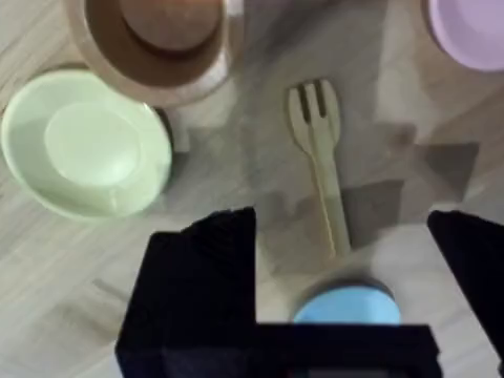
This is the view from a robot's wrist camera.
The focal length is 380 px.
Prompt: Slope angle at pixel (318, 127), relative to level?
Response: 2°

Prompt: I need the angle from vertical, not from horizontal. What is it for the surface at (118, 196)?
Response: 65°

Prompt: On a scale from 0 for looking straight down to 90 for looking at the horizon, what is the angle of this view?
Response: 28°

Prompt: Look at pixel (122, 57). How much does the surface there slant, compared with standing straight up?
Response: 3°

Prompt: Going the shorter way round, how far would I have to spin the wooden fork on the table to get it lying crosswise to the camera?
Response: 72°

